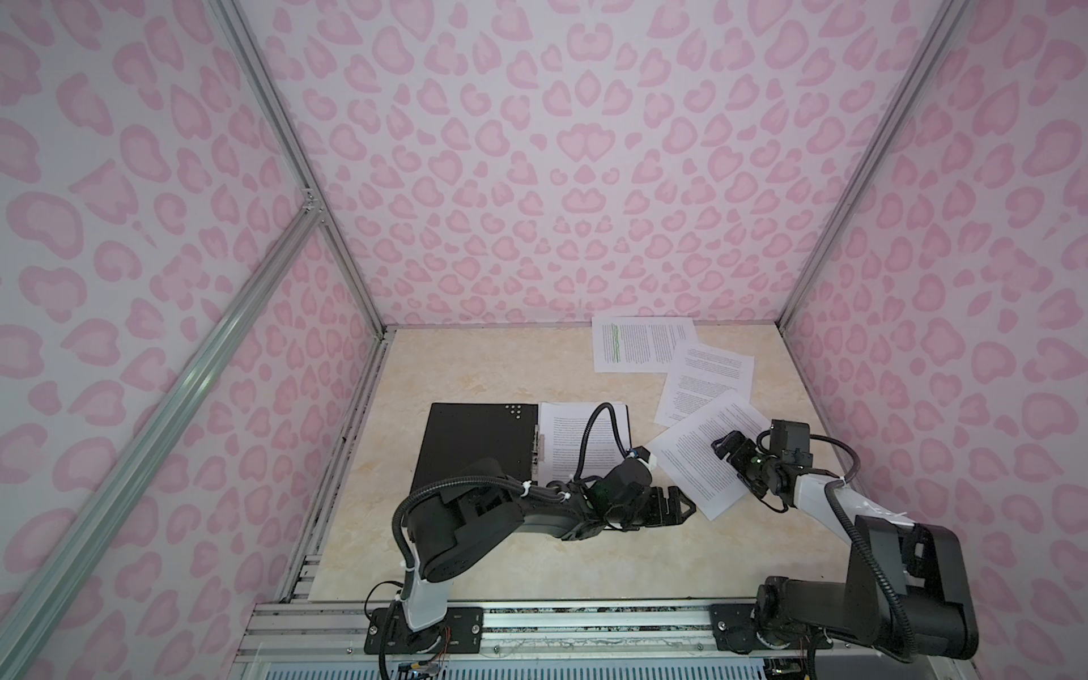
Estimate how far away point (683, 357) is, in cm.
115.3
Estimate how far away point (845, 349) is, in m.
1.03
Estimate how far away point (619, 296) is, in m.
1.20
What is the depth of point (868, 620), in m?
0.43
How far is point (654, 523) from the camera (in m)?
0.75
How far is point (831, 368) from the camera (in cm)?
108.0
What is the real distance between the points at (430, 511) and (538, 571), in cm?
40.6
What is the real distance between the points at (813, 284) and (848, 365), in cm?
24.1
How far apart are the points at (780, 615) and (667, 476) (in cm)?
33.5
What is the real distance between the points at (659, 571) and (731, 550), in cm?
15.8
